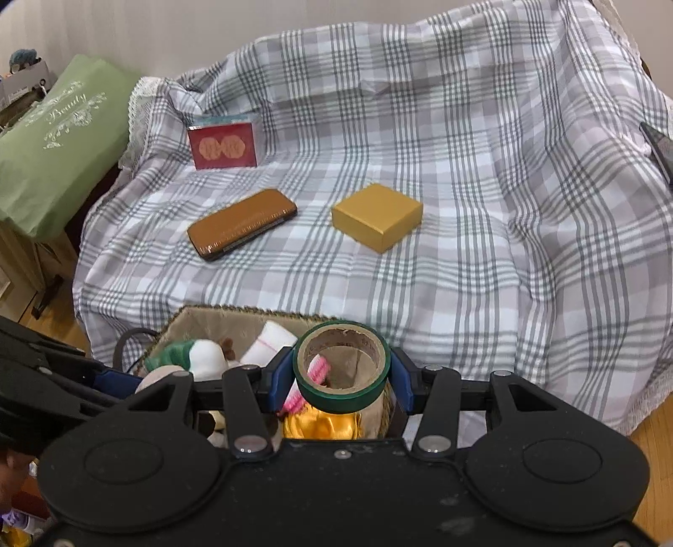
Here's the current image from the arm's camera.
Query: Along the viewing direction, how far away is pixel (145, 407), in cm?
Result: Somewhere near 6.9cm.
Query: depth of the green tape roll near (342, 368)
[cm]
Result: Roughly 33.1cm from the viewpoint.
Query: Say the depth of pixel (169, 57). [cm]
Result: Around 51.0cm.
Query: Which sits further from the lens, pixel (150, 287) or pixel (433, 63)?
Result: Pixel (433, 63) is the farther one.
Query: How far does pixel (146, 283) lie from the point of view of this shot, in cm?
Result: About 35.8cm from the camera.
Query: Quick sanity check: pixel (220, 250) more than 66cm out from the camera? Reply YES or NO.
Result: NO
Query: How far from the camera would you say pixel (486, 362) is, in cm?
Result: Looks like 27.6cm.
